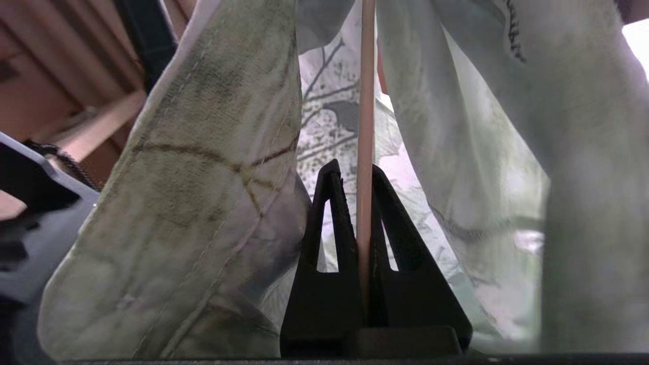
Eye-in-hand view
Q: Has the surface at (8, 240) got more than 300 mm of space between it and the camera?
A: no
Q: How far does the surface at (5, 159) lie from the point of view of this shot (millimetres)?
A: 206 mm
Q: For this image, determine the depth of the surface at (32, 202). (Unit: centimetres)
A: 22.0 cm
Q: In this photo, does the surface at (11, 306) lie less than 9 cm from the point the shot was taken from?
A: no
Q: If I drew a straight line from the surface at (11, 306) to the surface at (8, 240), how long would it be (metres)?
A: 0.042 m
